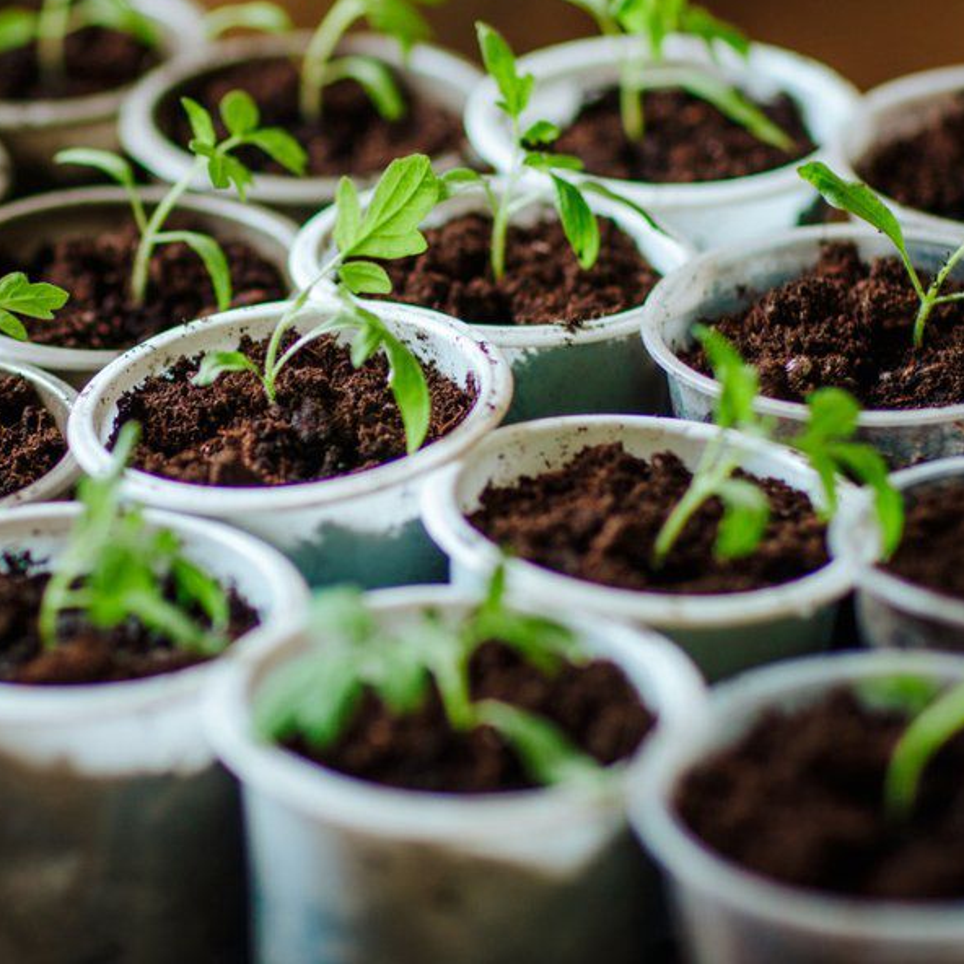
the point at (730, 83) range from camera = 64.9cm.
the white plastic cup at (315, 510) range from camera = 47.8cm.
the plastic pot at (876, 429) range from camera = 49.4cm.
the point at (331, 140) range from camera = 65.5cm.
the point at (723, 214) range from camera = 58.8cm.
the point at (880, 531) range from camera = 45.0cm.
